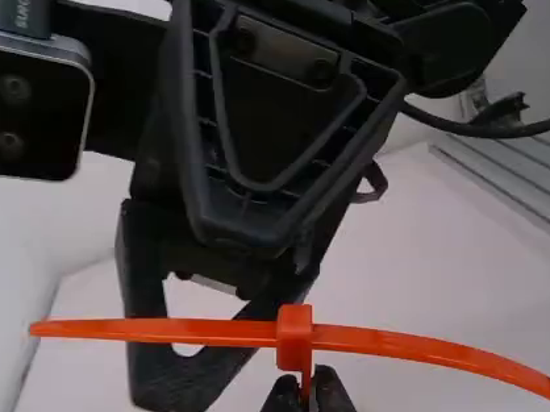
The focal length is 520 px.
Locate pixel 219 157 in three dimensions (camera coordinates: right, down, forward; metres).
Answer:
(-0.011, -0.009, 0.101)

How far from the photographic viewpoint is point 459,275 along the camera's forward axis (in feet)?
1.90

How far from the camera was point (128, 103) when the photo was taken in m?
0.17

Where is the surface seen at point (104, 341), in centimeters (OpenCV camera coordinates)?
(-22.7, 18.1, 69.7)

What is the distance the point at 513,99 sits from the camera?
0.81 metres

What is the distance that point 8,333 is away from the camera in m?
0.71

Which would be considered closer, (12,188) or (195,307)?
(195,307)

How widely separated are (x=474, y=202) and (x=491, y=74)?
0.895 ft

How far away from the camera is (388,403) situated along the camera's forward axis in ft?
1.50

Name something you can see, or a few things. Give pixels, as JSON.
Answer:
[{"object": "strap", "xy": [504, 366]}]

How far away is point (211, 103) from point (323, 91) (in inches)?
1.41

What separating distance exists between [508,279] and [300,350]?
530 mm

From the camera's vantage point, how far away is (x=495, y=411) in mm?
415

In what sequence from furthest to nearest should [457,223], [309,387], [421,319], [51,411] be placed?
[457,223]
[51,411]
[421,319]
[309,387]

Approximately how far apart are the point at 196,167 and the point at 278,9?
77 millimetres

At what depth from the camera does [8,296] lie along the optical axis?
29.52 inches

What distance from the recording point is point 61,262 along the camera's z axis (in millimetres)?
918

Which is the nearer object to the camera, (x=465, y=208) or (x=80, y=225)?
(x=465, y=208)
